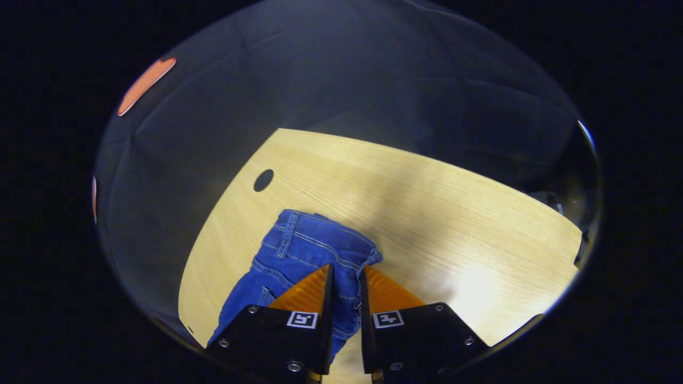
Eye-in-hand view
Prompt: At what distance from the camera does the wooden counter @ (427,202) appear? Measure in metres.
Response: 0.148 metres

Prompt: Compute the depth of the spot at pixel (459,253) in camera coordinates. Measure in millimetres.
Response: 112 millimetres

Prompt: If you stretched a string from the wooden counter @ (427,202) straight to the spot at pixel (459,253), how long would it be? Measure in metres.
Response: 0.063 metres

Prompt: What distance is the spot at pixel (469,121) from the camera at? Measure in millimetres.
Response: 387 millimetres

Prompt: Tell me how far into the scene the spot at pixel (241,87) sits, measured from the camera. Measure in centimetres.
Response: 25.7 centimetres

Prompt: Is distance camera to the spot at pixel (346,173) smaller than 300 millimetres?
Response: Yes

